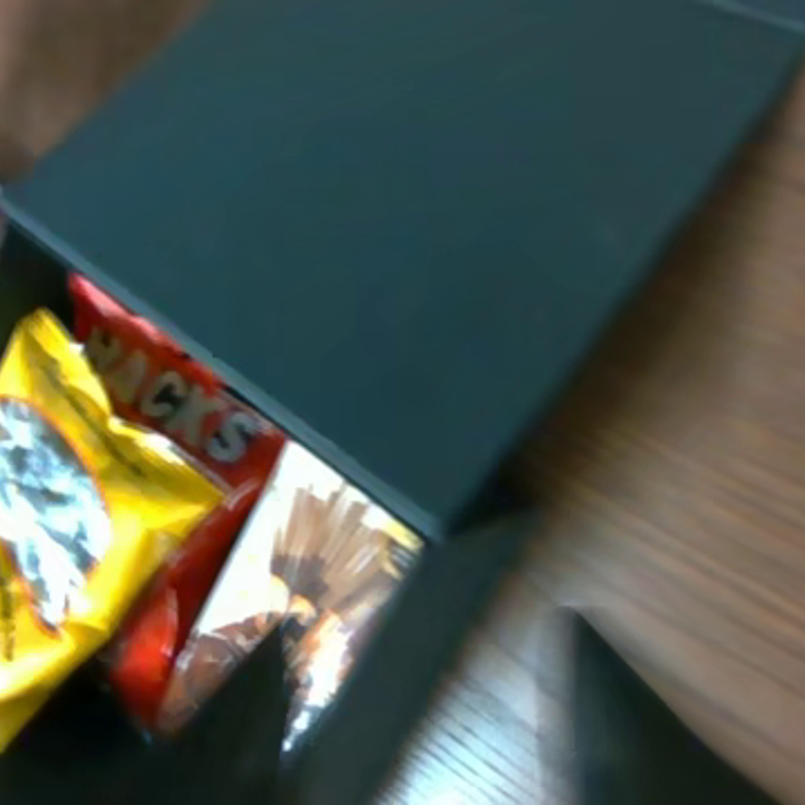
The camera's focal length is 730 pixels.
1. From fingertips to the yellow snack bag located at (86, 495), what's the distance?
About 190 millimetres.
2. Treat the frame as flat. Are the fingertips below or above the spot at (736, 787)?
Above.
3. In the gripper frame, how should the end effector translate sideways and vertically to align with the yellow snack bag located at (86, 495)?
115 millimetres to the left and 62 millimetres down.
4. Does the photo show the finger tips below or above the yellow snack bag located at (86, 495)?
Below.
